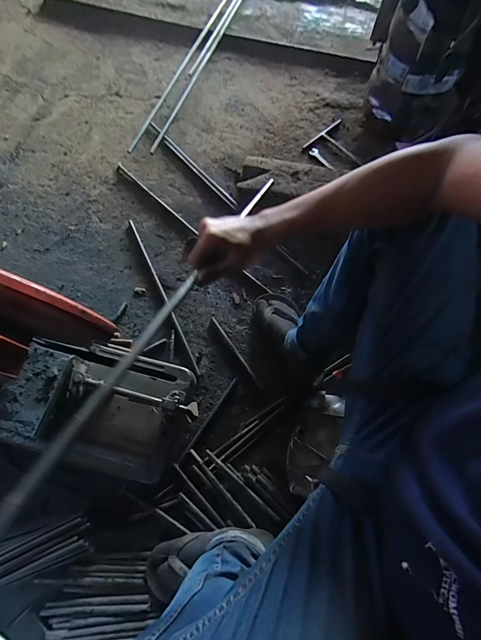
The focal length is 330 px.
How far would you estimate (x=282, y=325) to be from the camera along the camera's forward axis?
0.779 meters

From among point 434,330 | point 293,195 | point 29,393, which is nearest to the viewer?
point 434,330

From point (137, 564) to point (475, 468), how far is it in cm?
68.0

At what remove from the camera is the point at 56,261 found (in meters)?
0.901

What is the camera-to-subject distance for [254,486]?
0.670m

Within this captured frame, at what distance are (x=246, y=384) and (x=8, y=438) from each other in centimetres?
52.6

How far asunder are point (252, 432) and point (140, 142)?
3.101ft

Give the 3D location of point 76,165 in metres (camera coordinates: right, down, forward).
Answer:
(-0.499, -0.463, 1.037)

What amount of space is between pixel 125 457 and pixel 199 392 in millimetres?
217

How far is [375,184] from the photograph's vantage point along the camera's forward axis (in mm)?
408

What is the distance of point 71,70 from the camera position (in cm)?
120.9

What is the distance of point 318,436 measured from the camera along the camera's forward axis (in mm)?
652

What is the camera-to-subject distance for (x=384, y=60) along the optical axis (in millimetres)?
960

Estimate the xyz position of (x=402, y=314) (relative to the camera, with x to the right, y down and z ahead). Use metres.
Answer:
(0.228, -0.005, 0.466)

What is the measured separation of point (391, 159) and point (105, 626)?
2.909 ft

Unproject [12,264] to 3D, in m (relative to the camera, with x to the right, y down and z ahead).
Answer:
(-0.617, -0.145, 0.894)

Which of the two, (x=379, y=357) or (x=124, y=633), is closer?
(x=379, y=357)

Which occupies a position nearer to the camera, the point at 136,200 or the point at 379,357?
the point at 379,357

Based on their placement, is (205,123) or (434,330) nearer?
(434,330)

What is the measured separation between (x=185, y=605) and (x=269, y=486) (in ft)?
1.057

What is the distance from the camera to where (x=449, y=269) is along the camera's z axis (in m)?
0.431

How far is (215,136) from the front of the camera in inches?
42.62

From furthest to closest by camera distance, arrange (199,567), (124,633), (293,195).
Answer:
(293,195), (124,633), (199,567)
